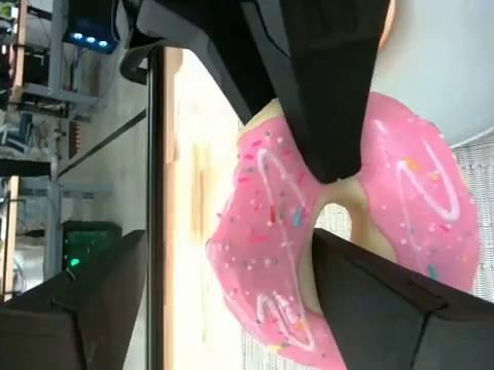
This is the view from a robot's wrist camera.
The pink donut at (406, 199): left or right of the hand?
right
The pink donut at (406, 199): how far above or below the gripper axis, as the wrist camera sees it? Don't use digits.
up: one inch
